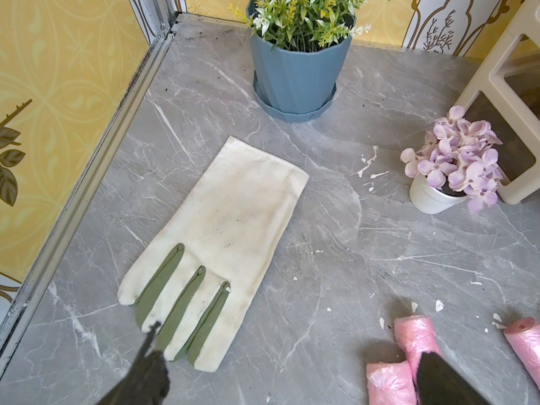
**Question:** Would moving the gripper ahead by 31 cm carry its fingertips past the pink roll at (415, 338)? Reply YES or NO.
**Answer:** YES.

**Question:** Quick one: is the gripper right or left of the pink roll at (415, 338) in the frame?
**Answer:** Left.

